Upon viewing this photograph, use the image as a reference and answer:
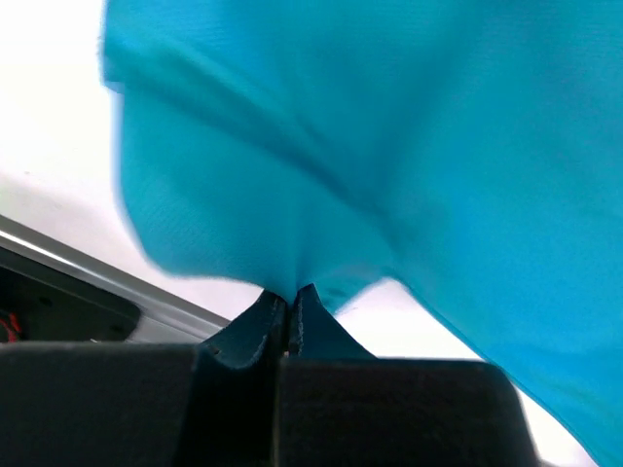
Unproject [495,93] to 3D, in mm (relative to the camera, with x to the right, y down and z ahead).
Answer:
(78, -60, 158)

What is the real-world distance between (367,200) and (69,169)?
0.140m

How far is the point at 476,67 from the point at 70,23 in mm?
154

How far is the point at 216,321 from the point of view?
0.799 feet

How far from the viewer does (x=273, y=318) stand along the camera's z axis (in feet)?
0.315

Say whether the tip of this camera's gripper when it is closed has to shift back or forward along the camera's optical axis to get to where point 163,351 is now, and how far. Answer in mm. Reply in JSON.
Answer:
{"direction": "back", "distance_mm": 116}

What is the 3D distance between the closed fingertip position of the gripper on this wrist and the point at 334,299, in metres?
0.089

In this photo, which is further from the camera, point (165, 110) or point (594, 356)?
point (594, 356)

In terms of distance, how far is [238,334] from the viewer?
8.5 cm

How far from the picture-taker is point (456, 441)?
0.095 ft

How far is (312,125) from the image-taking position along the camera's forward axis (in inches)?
6.38

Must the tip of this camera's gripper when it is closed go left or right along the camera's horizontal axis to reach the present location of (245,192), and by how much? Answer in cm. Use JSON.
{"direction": "left", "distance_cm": 2.4}

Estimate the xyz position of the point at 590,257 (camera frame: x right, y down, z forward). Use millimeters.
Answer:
(163, 12, 219)

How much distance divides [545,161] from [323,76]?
0.114 m

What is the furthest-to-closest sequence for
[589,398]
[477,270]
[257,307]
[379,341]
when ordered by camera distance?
[589,398], [379,341], [477,270], [257,307]

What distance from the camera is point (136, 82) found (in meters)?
0.148

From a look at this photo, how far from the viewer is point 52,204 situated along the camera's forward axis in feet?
0.605

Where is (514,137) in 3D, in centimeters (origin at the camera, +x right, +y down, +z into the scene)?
(9.3, -4.5, 17.2)

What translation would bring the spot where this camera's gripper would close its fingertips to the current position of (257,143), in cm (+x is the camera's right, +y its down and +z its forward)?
(-1.7, -5.8, 1.7)

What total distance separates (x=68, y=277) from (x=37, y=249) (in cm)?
2.2

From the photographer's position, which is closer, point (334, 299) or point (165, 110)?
point (165, 110)

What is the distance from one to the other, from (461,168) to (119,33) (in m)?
0.153

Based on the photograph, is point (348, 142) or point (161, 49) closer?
point (161, 49)

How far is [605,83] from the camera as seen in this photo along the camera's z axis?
0.155m

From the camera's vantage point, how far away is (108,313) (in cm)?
21.9

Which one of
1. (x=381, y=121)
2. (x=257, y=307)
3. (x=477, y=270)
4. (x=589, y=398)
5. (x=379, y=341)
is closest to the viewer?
(x=257, y=307)

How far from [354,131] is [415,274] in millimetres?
98
